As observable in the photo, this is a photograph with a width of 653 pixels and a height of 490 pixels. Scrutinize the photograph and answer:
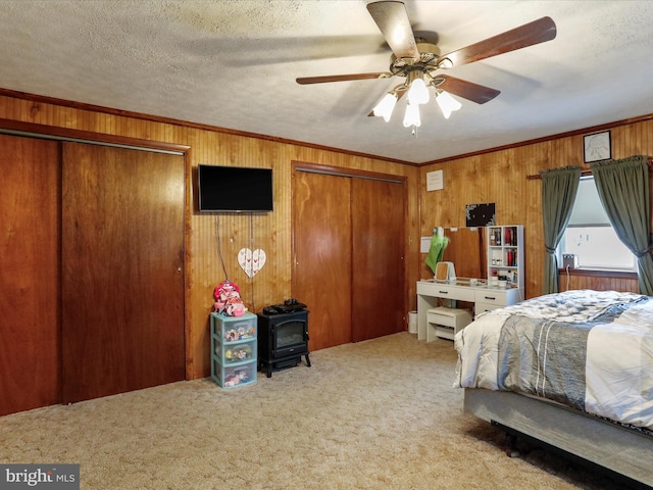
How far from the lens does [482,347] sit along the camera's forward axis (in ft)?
7.22

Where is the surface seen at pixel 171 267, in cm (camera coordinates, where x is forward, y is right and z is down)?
(331, -142, 21)

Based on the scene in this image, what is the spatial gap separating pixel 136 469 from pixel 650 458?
260 cm

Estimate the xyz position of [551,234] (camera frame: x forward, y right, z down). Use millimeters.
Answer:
(3775, 2361, -112)

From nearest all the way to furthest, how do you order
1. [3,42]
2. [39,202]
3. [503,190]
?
[3,42] < [39,202] < [503,190]

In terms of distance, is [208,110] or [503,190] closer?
[208,110]

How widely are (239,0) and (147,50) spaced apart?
0.75 m

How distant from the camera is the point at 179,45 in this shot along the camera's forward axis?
204cm

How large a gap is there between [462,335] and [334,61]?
6.29 feet

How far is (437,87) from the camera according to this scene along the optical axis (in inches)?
81.7

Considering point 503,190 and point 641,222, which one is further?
point 503,190

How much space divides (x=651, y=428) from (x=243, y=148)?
11.8 feet

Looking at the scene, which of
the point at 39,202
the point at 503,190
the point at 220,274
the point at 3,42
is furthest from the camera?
the point at 503,190

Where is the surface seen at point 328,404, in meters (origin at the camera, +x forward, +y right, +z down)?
(2.82, 0.01, 1.25)

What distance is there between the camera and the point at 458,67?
234cm

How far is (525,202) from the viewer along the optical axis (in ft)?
13.4

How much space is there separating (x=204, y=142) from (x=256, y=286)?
4.98ft

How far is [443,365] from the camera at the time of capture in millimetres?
3633

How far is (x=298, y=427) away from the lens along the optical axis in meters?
2.48

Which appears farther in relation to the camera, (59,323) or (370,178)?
(370,178)

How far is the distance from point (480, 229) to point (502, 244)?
0.46 m

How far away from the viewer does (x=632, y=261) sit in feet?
11.2

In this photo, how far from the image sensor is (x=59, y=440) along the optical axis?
2.34 metres
